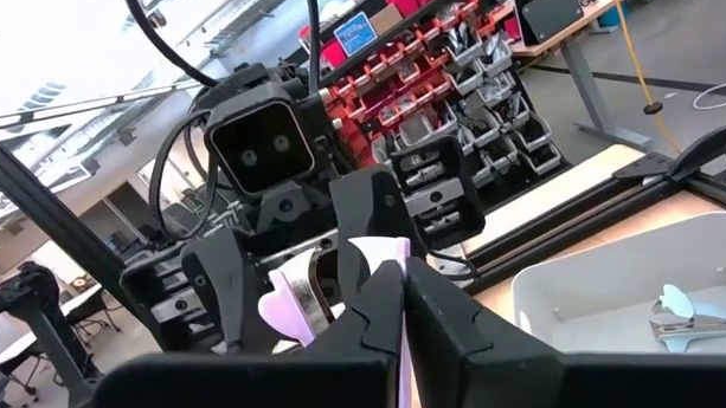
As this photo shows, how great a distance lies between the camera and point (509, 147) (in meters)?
2.05

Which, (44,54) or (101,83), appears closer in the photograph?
(44,54)

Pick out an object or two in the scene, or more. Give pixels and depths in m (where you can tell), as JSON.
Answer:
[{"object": "remover", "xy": [293, 303]}, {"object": "white bin", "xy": [586, 287], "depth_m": 0.382}]

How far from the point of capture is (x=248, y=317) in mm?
139

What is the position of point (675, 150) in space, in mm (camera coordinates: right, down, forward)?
(1502, -256, 1827)

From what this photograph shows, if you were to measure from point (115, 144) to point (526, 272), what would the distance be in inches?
204.97

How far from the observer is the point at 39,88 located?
345.4 cm

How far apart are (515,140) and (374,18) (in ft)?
3.17

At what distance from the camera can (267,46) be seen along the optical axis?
183.53 inches

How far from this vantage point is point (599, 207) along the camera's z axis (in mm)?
512

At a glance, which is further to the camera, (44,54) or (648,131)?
(44,54)

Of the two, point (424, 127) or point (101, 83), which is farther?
point (101, 83)

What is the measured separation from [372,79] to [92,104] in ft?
11.19

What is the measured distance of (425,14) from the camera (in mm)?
1872

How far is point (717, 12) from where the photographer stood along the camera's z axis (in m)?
2.73

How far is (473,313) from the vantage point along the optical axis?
70 mm

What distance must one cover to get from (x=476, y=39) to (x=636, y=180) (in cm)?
155.8

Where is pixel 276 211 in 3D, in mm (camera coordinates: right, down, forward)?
(-44, 4, 196)
